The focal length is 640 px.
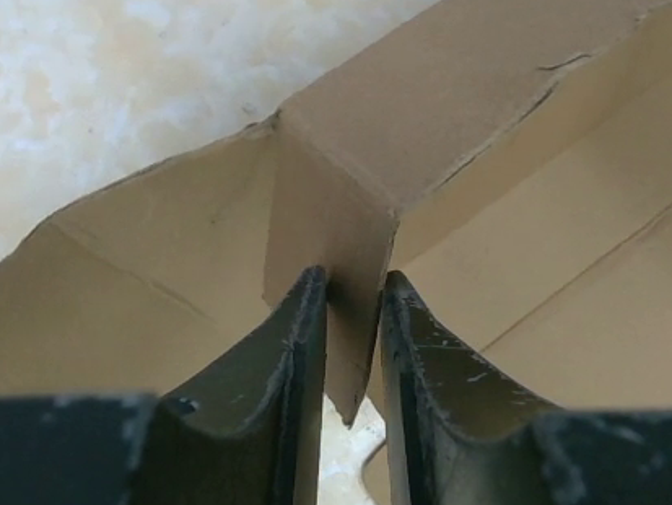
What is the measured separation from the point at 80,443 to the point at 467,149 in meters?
0.115

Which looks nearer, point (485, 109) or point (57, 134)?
point (485, 109)

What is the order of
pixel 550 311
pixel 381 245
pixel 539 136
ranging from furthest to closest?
1. pixel 550 311
2. pixel 539 136
3. pixel 381 245

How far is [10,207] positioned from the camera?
32.6 centimetres

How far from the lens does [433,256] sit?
33.4 cm

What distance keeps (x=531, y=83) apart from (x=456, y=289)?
0.199m

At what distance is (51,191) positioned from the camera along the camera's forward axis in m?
0.327

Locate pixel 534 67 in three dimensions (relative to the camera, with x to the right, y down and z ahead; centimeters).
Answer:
(4.7, -4.4, 14.7)

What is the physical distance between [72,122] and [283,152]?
22.1 cm

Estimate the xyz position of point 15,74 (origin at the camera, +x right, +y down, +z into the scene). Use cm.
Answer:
(-16.7, -9.3, 32.8)

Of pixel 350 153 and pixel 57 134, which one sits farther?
pixel 57 134

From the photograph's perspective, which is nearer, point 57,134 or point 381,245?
point 381,245

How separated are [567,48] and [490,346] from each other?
0.210 meters

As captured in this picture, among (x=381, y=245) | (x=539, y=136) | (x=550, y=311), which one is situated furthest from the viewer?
(x=550, y=311)

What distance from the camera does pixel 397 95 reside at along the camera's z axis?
146mm

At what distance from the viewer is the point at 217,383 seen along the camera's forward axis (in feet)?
0.284

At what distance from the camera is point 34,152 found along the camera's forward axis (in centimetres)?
32.8

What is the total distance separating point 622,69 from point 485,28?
0.193 m

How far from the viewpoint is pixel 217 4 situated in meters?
0.335

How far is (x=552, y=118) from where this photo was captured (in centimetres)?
30.9

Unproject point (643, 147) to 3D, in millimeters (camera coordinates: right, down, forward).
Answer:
(171, -58, 344)

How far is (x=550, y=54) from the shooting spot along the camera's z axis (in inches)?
5.84

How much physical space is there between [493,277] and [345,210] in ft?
0.694
